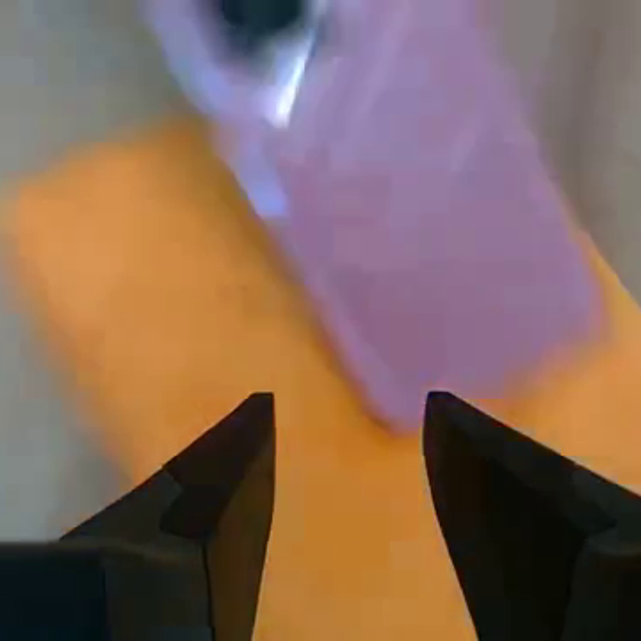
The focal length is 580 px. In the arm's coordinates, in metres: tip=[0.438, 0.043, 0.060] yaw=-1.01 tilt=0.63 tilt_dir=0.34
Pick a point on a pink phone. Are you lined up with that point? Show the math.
Pink phone: at (353, 91)
Spot straight below the gripper: (302, 438)
Offset right in the picture ≈ 0.013 m
Offset up in the picture ≈ 0.107 m
Picture right, in the arm's axes = (cos(yaw), sin(yaw)) = (cos(-1.01), sin(-1.01)) = (0.532, -0.847)
Picture up, in the arm's axes = (-sin(yaw), cos(yaw)) = (0.847, 0.532)
Move = offset right × picture right + offset up × picture up = 0.013 × (0.532, -0.847) + 0.107 × (0.847, 0.532) = (0.098, 0.046) m
New position = tip + move = (0.438, 0.043) + (0.098, 0.046) = (0.536, 0.089) m
Length of the move = √(0.098² + 0.046²) = 0.108 m
Lined up (within 0.02 m)? 0.108 ≥ 0.02, so no
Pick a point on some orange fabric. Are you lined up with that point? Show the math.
Orange fabric: at (171, 310)
Spot straight below the gripper: (302, 438)
Offset right in the picture ≈ -0.039 m
Offset up in the picture ≈ 0.035 m
Picture right, in the arm's axes = (cos(yaw), sin(yaw)) = (cos(-1.01), sin(-1.01)) = (0.532, -0.847)
Picture up, in the arm's axes = (-sin(yaw), cos(yaw)) = (0.847, 0.532)
Move = offset right × picture right + offset up × picture up = -0.039 × (0.532, -0.847) + 0.035 × (0.847, 0.532) = (0.009, 0.052) m
New position = tip + move = (0.438, 0.043) + (0.009, 0.052) = (0.447, 0.095) m
Length of the move = √(0.009² + 0.052²) = 0.053 m
Lined up (within 0.02 m)? 0.053 ≥ 0.02, so no
